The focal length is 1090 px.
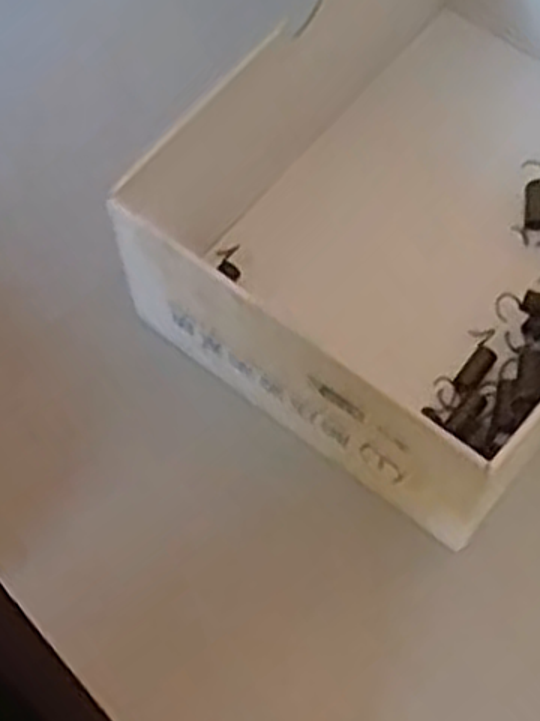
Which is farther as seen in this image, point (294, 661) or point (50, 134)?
point (50, 134)

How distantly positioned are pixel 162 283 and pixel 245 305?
26mm

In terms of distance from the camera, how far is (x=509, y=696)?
32.1cm

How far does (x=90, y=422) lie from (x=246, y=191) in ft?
0.314

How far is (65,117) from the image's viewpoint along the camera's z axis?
1.504ft

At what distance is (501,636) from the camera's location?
1.077 ft

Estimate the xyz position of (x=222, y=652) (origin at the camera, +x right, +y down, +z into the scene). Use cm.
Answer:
(-1.5, 9.1, 33.4)

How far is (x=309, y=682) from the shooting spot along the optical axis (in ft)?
1.082

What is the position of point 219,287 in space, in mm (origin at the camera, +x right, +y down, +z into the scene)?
(-15, -21, 323)

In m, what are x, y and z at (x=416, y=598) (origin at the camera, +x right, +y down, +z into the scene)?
(0.046, 0.075, 0.336)

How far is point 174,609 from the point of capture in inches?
13.35

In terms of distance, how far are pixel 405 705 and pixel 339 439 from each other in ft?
0.274

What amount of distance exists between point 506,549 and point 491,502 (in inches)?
0.60

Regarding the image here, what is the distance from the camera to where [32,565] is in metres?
0.339

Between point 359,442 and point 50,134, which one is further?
point 50,134

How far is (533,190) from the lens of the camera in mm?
382

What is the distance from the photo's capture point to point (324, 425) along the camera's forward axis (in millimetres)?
326

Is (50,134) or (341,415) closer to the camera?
(341,415)

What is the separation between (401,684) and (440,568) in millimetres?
38

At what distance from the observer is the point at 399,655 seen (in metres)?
0.330

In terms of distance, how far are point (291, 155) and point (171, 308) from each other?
9.2 cm
